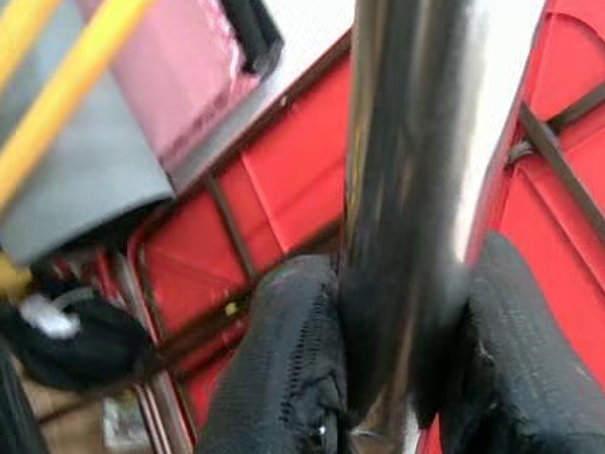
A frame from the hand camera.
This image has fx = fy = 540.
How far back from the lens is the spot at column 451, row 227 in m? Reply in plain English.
Estimated at 0.065 m.
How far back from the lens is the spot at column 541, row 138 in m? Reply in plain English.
Estimated at 0.572 m.
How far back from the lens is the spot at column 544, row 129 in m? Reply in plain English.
Estimated at 0.572 m.
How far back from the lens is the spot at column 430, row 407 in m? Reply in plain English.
Estimated at 0.082 m.
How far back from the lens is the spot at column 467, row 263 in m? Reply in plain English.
Estimated at 0.069 m.
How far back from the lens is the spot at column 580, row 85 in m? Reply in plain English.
Estimated at 0.557 m.
